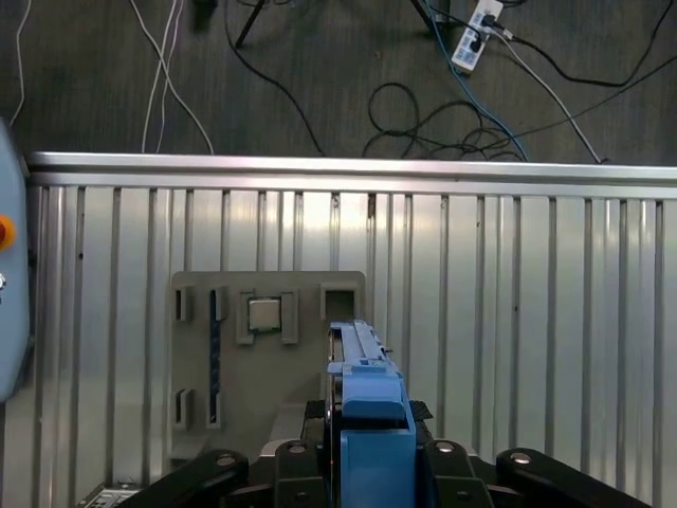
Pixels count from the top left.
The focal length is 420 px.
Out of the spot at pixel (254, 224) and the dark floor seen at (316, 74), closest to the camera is the spot at pixel (254, 224).
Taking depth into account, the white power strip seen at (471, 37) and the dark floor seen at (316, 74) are forty-nine centimetres apart.
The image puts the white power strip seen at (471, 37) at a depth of one hundred thirty centimetres.
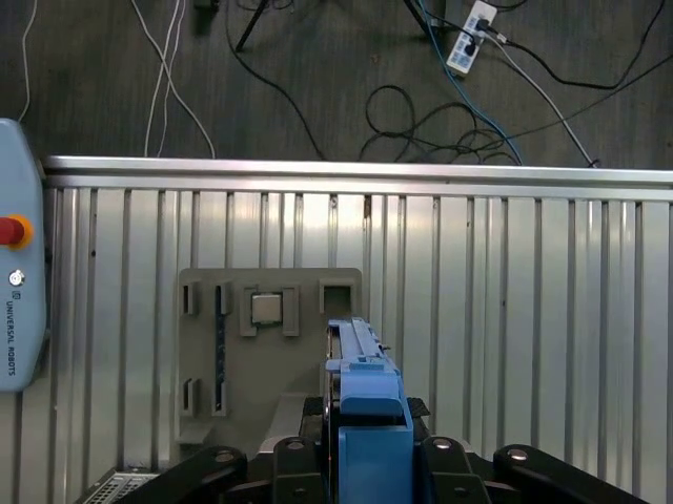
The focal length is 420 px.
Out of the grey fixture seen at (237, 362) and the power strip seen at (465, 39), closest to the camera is the grey fixture.
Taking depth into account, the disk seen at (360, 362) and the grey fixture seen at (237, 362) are thirty-six centimetres apart.
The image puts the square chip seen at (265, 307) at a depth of forty-six centimetres.
